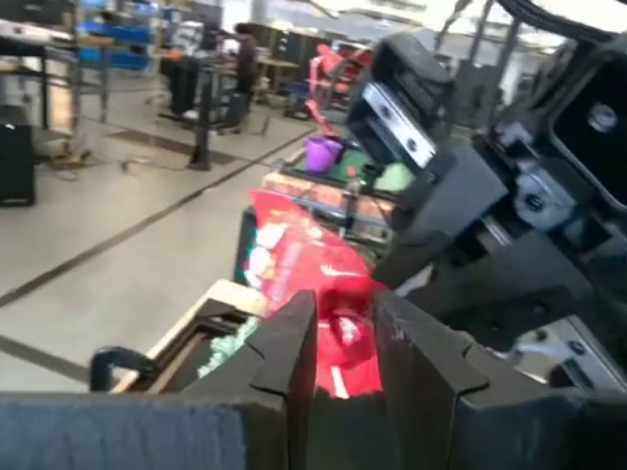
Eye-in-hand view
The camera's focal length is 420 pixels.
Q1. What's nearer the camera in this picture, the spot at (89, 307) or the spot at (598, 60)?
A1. the spot at (598, 60)

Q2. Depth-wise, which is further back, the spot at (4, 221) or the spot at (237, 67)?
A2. the spot at (237, 67)

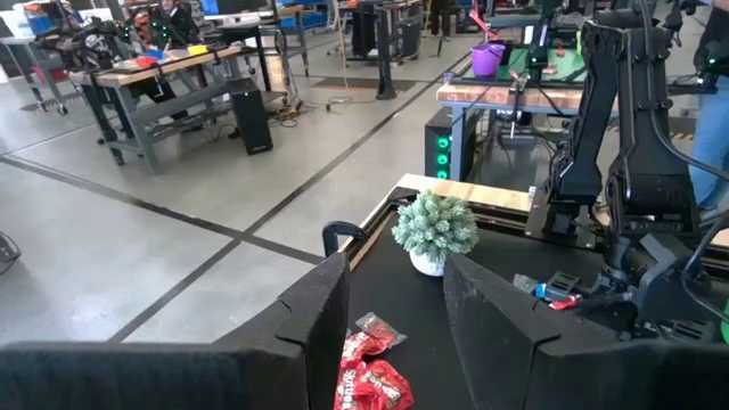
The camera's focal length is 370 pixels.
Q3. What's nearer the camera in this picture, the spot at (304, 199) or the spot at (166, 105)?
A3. the spot at (304, 199)

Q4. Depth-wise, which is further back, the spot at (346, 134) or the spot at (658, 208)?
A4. the spot at (346, 134)

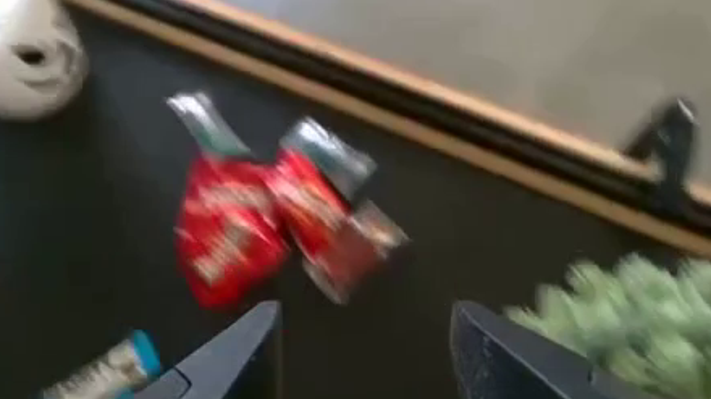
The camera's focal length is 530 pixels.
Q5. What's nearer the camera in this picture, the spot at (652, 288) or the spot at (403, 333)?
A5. the spot at (652, 288)

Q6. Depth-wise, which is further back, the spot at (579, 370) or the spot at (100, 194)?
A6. the spot at (100, 194)

